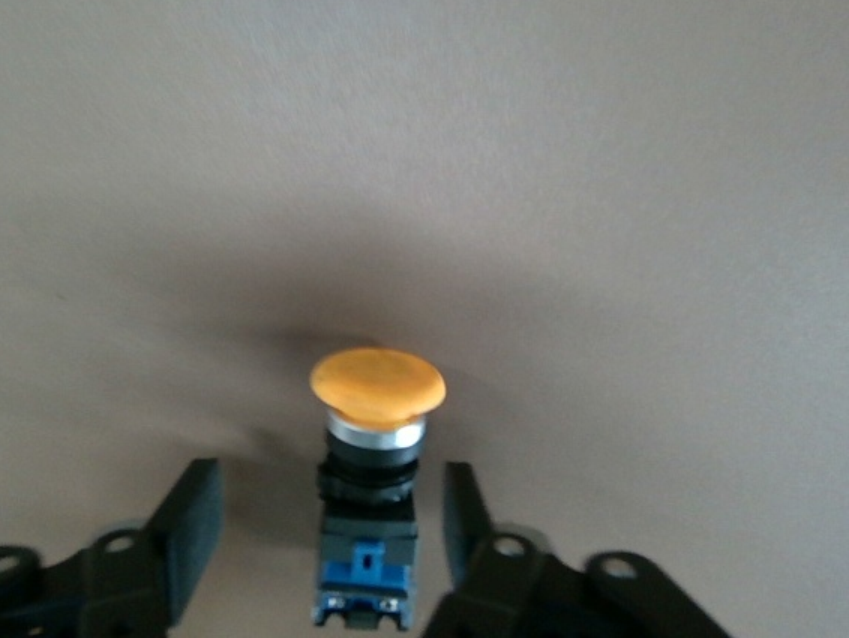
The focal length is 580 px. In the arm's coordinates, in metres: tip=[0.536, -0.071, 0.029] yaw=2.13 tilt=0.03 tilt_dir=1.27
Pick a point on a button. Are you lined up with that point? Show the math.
Button: at (372, 485)
Where the gripper would land: (335, 478)
Gap right in the picture ≈ 0.010 m
Gap up in the picture ≈ -0.001 m
Picture right, in the arm's axes = (cos(yaw), sin(yaw)) = (cos(2.13), sin(2.13)) = (-0.531, 0.848)
Picture up, in the arm's axes = (-sin(yaw), cos(yaw)) = (-0.848, -0.531)
Move = gap right × picture right + gap up × picture up = 0.010 × (-0.531, 0.848) + (-0.001) × (-0.848, -0.531) = (-0.004, 0.009) m
Target = tip + move = (0.536, -0.071) + (-0.004, 0.009) = (0.532, -0.062) m
Distance to move = √((-0.004)² + 0.009²) = 0.010 m
Lined up (within 0.02 m)? 0.010 < 0.02, so yes
